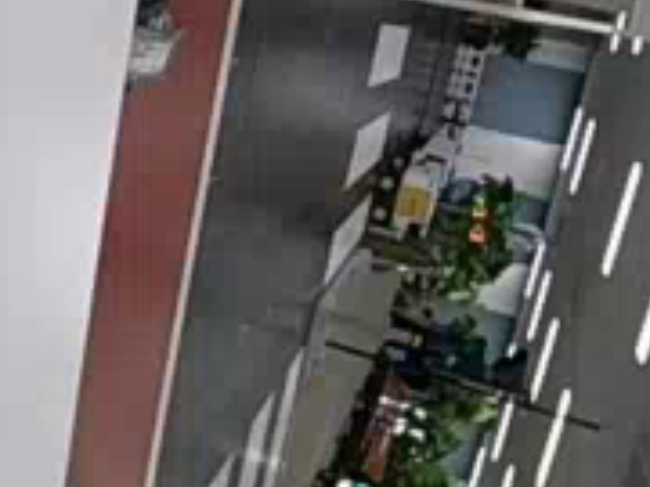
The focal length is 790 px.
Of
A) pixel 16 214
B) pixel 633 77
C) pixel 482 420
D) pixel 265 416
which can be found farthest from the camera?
pixel 482 420

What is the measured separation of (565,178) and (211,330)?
9468mm

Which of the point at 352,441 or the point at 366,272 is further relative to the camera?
the point at 352,441

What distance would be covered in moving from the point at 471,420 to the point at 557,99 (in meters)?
5.227

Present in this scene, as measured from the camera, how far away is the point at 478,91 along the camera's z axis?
41.938 ft

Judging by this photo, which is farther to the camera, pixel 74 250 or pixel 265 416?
pixel 265 416

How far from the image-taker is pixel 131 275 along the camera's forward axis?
9.206ft

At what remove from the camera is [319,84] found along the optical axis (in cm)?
480.4

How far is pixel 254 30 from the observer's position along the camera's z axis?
3331mm

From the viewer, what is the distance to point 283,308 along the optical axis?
5.504m

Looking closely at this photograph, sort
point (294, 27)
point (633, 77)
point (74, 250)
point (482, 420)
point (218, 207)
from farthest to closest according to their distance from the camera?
point (482, 420) > point (633, 77) > point (294, 27) > point (218, 207) > point (74, 250)

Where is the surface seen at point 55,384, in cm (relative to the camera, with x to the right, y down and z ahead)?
(-18.8, 9.8, 54.6)

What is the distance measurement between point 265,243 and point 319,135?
1.021 metres

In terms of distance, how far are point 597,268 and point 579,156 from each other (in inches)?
137.94

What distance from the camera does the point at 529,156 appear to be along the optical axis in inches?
487.49

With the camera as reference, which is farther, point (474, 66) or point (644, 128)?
point (474, 66)

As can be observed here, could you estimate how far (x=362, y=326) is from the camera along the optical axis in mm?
9328

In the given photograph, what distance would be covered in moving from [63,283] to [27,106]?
0.143m

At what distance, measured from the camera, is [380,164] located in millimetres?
8530

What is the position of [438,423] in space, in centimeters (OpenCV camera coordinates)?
(155.7, 247.8, 1121.9)

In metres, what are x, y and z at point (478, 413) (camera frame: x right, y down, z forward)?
(2.119, 2.339, 11.291)

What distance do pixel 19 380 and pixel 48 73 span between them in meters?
0.199

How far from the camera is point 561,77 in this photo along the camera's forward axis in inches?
498.48
